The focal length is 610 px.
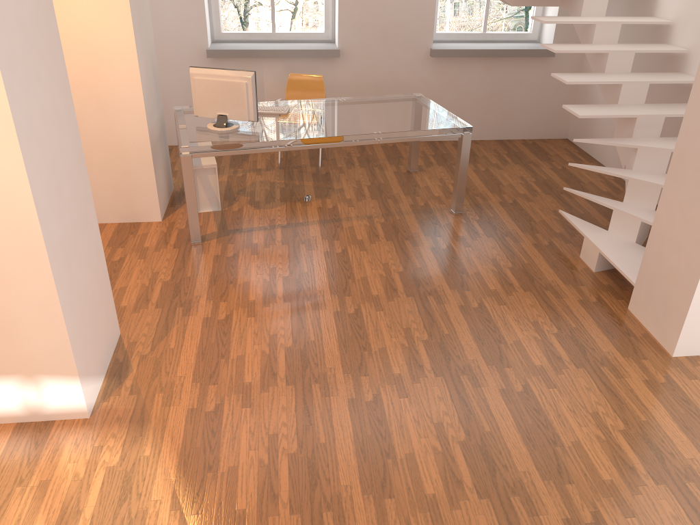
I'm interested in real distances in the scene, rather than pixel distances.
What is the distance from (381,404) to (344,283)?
1194 mm

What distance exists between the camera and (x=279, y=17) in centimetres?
797

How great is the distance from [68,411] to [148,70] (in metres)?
2.77

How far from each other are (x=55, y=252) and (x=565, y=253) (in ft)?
11.4

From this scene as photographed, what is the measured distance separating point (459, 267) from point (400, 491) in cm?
204

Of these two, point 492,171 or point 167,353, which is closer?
point 167,353

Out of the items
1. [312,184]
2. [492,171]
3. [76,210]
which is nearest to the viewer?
[76,210]

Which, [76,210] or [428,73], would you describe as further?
[428,73]

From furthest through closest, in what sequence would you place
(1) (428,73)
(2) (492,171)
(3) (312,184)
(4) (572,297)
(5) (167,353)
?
1. (1) (428,73)
2. (2) (492,171)
3. (3) (312,184)
4. (4) (572,297)
5. (5) (167,353)

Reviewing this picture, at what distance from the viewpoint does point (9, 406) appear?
2.86m

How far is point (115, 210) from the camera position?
15.7ft

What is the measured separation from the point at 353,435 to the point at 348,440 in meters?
0.04

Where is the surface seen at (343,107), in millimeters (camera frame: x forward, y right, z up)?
(5174, -55, 1321)

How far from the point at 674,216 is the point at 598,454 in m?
1.45

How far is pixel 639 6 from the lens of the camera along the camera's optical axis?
18.1 ft

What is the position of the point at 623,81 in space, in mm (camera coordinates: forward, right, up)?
(4639, 2090, 1384)

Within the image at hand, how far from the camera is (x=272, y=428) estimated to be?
291 cm

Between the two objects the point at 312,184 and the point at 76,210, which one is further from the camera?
the point at 312,184

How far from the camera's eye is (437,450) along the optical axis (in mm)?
2809

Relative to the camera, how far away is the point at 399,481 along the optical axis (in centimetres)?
265

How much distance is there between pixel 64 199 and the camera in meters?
2.73

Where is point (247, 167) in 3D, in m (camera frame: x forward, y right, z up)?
(5.99, -1.01, 0.94)

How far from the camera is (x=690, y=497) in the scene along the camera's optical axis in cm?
260
